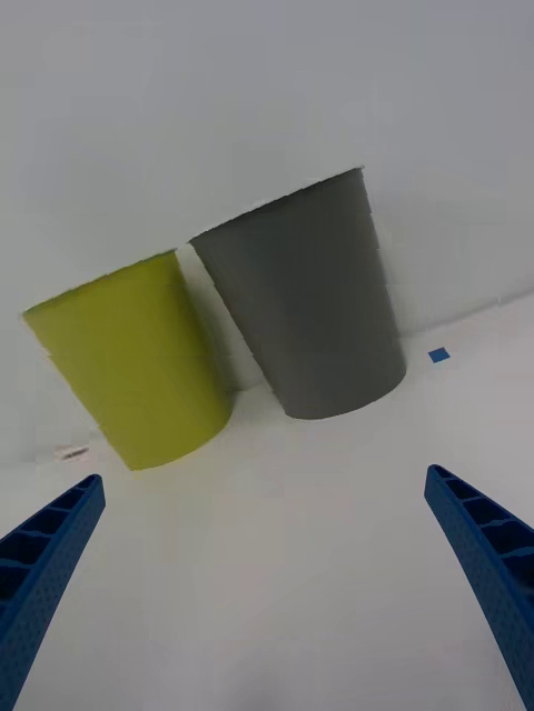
Which is the more distant of the light green bin near (140, 367) and the gray bin near (317, 299)?

light green bin

Is the surface at (25, 506) located more distant from the camera compared to the surface at (154, 302)?

yes

Does the camera see the surface at (303, 564) at a greater distance than the surface at (100, 423)?

no

Along the viewing direction, how far away is the surface at (204, 566), in inches? Number only.

12.9

Can you measure the gray bin near (317, 299) to the surface at (303, 564), in inches? Number only.

9.3

Please determine how far apart the light green bin near (140, 367) and the surface at (100, 423) are. Report lengths in inches. Number only.

4.0

